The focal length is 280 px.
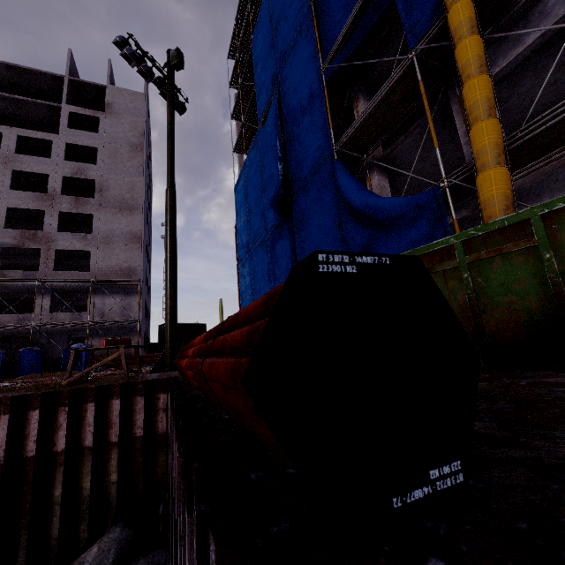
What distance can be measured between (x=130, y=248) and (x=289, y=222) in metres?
22.0

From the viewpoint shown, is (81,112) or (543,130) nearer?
(543,130)

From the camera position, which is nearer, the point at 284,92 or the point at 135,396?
the point at 135,396

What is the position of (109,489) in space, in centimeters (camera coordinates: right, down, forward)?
(-378, 451, 616)

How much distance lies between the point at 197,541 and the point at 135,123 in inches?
1637

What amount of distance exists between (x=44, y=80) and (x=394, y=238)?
44.0m

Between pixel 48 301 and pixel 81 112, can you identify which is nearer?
pixel 48 301

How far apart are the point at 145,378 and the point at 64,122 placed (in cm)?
3642

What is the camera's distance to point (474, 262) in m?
3.54

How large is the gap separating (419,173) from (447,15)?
7295 mm

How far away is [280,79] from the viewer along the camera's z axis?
16.5 metres

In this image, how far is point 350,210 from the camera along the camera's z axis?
10.3m

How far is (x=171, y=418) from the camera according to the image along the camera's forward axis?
459 cm

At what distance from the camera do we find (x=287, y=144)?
15500 millimetres

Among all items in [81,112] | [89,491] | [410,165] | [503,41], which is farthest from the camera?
[81,112]

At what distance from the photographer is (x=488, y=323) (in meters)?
3.38

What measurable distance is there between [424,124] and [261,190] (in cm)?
1169

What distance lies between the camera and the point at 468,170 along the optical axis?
256 inches

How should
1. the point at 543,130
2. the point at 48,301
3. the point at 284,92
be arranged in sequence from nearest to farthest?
1. the point at 543,130
2. the point at 284,92
3. the point at 48,301

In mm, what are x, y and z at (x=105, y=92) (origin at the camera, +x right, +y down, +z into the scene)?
(-21264, -22855, 33938)

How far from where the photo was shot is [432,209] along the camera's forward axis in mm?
7023

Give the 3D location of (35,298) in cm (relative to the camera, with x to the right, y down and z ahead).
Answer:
(-2126, 141, 2434)

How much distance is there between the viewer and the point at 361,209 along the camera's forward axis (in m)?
8.80
